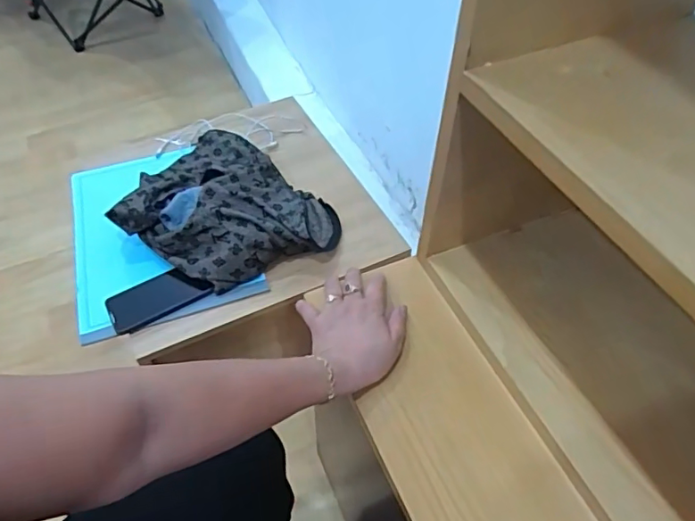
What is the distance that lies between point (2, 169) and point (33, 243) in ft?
1.150

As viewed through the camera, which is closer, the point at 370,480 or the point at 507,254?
the point at 507,254

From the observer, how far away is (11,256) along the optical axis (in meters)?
1.395

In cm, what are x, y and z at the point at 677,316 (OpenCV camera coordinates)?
(33.9, 5.7, 55.8)

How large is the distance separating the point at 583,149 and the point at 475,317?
237mm

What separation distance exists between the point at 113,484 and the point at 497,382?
0.358 m

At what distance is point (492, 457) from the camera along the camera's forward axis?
1.655ft

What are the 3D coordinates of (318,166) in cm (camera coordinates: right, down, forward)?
(-5.6, -18.4, 103.9)

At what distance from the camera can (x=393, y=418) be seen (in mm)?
526

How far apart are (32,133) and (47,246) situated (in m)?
0.526

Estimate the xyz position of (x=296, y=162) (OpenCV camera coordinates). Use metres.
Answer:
(-0.100, -0.192, 1.047)

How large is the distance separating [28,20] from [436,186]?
88.92 inches

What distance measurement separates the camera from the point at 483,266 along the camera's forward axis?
0.634m

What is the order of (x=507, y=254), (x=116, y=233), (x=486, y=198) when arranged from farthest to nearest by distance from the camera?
(x=116, y=233) → (x=507, y=254) → (x=486, y=198)

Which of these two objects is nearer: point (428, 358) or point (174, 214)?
point (428, 358)

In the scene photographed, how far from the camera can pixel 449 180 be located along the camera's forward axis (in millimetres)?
554

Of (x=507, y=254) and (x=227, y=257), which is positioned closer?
(x=507, y=254)

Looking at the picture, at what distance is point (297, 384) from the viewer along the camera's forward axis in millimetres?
447

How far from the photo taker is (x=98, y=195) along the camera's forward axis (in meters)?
1.036

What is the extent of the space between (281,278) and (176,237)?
0.181 meters

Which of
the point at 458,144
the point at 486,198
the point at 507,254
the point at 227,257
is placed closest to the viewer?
the point at 458,144

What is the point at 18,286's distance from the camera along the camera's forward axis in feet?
4.525

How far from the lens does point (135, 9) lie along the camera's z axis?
2122 millimetres
